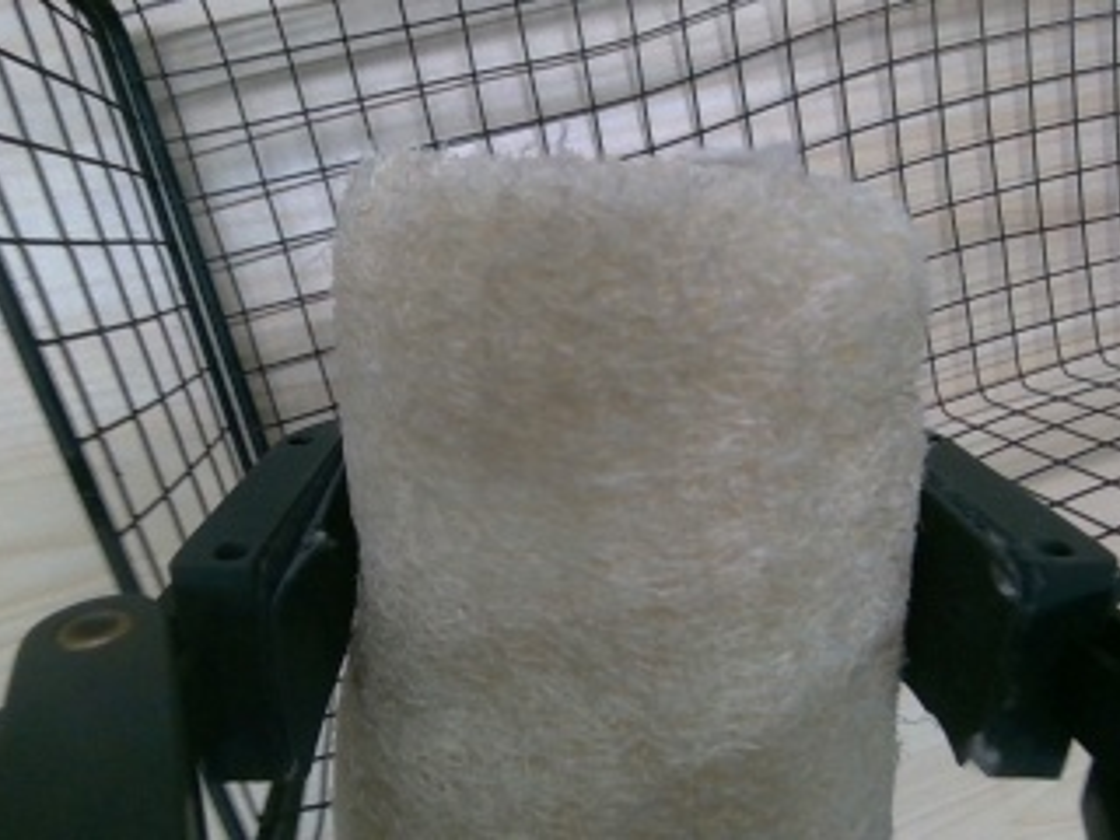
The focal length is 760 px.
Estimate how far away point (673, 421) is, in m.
0.064
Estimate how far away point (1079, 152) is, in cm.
20.4
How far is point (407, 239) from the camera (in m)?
0.063
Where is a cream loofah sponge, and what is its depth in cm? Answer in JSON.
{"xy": [631, 327], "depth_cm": 6.2}
